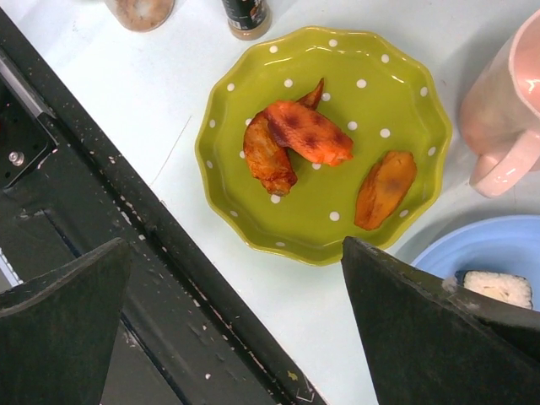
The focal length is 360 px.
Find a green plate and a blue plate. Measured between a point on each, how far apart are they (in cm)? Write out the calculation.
Green plate: at (381, 103), depth ≈ 29.2 cm
Blue plate: at (532, 246), depth ≈ 25.3 cm
Offset in the image plane ≈ 14.4 cm
Depth offset = 29.2 - 25.3 = 3.9 cm
Straight-line distance = sqrt(offset in the image plane^2 + depth offset^2) = sqrt(14.4^2 + 3.9^2) = 14.9 cm
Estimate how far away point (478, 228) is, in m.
0.249
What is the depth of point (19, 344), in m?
0.074
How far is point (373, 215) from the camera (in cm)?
26.7
